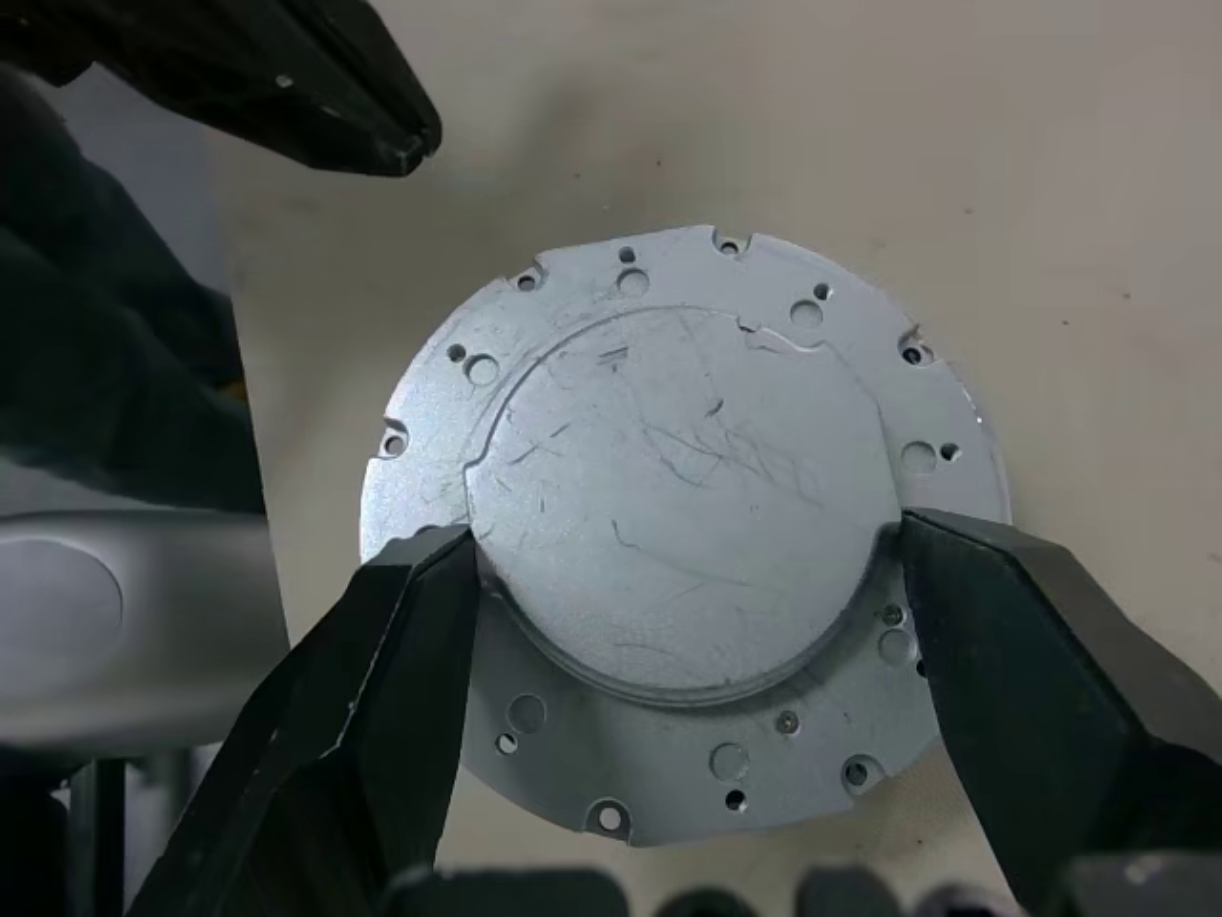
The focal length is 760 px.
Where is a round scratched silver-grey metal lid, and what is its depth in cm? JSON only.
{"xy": [680, 428], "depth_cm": 10.2}
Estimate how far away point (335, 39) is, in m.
0.10
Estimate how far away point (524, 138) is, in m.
0.19
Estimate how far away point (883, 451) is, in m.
0.10
